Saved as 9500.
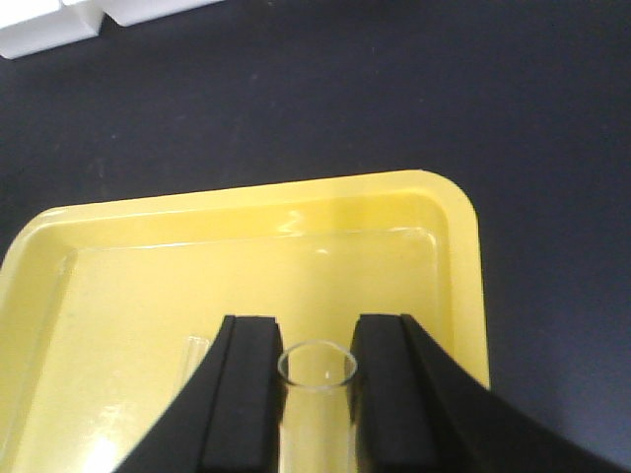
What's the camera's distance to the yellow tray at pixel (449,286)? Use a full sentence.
By my estimate, the yellow tray at pixel (449,286) is 241mm from the camera.
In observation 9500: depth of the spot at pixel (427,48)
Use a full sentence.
The photo places the spot at pixel (427,48) at a depth of 346mm.
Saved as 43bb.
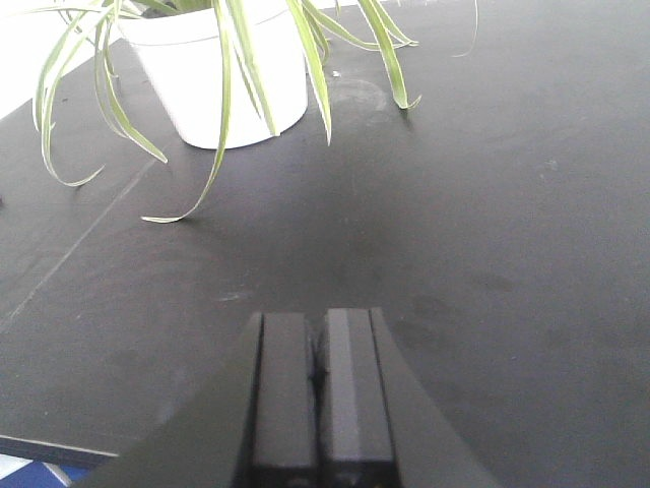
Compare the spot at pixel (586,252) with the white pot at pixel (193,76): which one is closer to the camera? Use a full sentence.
Weighing the spot at pixel (586,252) against the white pot at pixel (193,76) for camera distance, the nearer is the spot at pixel (586,252).
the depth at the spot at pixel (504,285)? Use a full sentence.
The distance from the camera to the spot at pixel (504,285) is 297mm.
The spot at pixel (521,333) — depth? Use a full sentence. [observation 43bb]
The estimated depth of the spot at pixel (521,333) from the camera is 269mm.
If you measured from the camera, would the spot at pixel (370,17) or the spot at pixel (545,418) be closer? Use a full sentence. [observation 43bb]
Of the spot at pixel (370,17) and the spot at pixel (545,418), the one in front from the camera's view is the spot at pixel (545,418).
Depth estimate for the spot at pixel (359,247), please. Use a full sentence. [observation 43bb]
The distance from the camera to the spot at pixel (359,247) is 347mm.
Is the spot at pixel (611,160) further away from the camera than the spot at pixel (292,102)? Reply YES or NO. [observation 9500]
NO
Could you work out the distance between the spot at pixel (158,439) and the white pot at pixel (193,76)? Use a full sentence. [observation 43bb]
A string stretched from the spot at pixel (158,439) to the white pot at pixel (193,76) would measure 394mm.
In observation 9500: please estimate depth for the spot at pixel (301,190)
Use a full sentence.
The spot at pixel (301,190) appears at a camera distance of 293mm.
